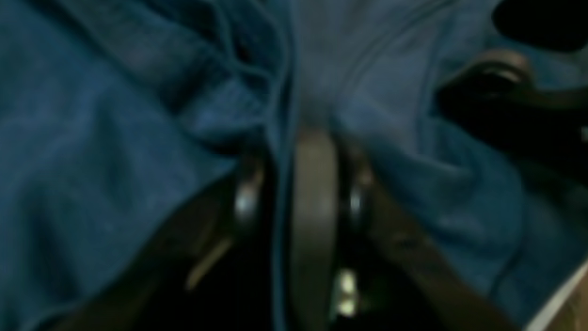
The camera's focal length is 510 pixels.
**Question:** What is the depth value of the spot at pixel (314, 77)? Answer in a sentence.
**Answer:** The estimated depth of the spot at pixel (314, 77) from the camera is 201mm.

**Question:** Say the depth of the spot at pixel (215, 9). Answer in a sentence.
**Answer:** The estimated depth of the spot at pixel (215, 9) from the camera is 166mm.

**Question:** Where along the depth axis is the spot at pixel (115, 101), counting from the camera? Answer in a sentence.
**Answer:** The camera is separated from the spot at pixel (115, 101) by 157mm.

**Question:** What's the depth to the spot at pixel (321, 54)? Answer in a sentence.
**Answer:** From the look of it, the spot at pixel (321, 54) is 207mm from the camera.

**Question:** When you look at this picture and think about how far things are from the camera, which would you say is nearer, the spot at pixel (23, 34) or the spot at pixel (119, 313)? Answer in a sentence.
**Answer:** When the spot at pixel (23, 34) and the spot at pixel (119, 313) are compared by distance to the camera, the closer is the spot at pixel (119, 313).

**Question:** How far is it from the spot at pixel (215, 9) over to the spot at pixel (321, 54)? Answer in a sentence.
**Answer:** The direct distance between the spot at pixel (215, 9) and the spot at pixel (321, 54) works out to 55mm.

